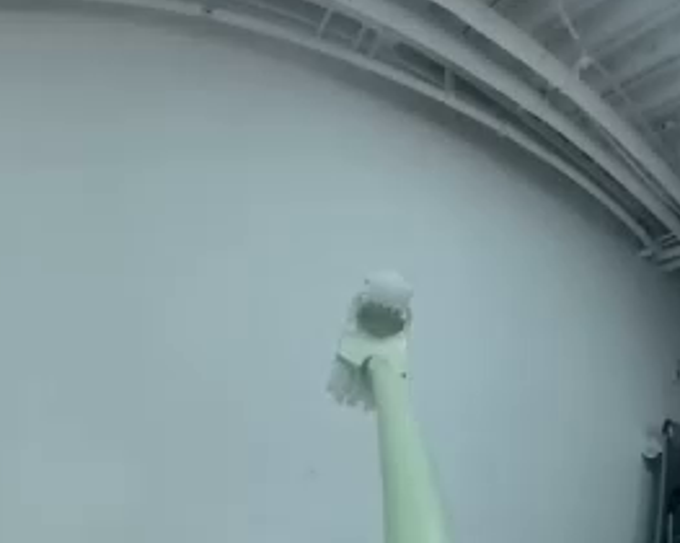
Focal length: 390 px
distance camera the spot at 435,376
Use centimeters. 134.6
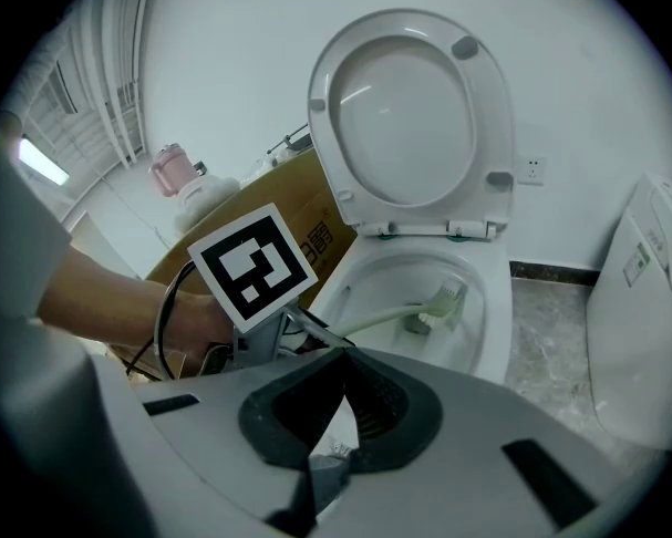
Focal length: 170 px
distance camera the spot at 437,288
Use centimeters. 36.1
